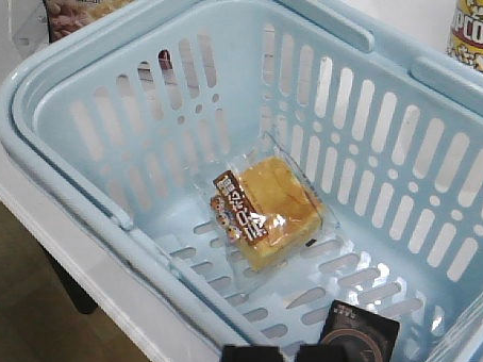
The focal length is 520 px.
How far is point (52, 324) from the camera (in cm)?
127.4
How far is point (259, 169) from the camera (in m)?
0.444
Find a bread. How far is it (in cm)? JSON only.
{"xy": [266, 212], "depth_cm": 42.0}
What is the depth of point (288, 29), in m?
0.386
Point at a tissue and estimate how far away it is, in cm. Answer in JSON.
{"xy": [363, 332], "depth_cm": 38.9}
